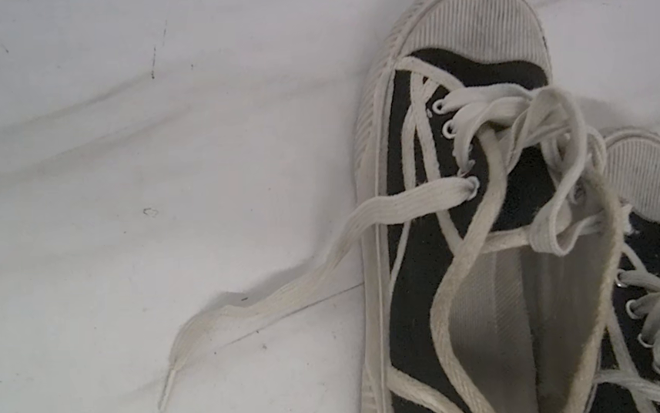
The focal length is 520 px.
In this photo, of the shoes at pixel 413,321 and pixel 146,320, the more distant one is pixel 146,320.
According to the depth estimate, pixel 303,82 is 27.9 cm from the camera.
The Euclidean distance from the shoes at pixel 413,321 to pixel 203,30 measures 17.5 cm.
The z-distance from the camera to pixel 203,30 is 27.4 cm.
